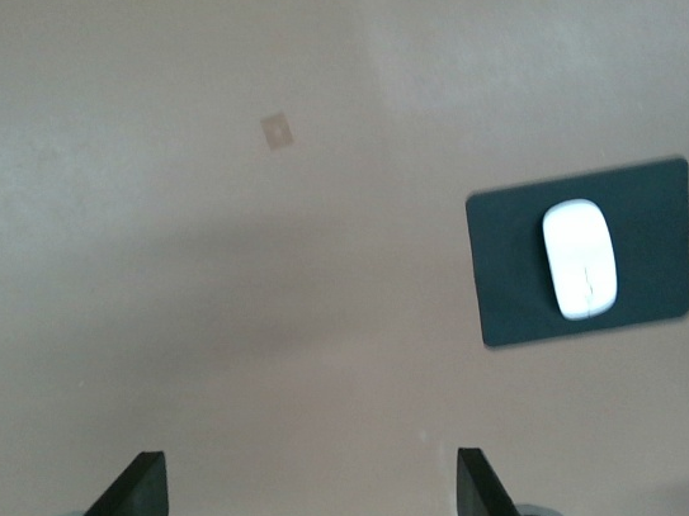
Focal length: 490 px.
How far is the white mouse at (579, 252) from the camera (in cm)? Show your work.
True size ≈ 11.5 cm
Endpoints: (569, 200), (592, 314)
Size in pixels = √((592 − 569)² + (314 − 200)²) = 116 px
Distance from the camera = focal length × true size ÷ size in pixels = 490 × 11.5 ÷ 116 = 48.6 cm
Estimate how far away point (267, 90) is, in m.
0.448
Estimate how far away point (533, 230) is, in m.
0.472
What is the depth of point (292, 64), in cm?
44.1
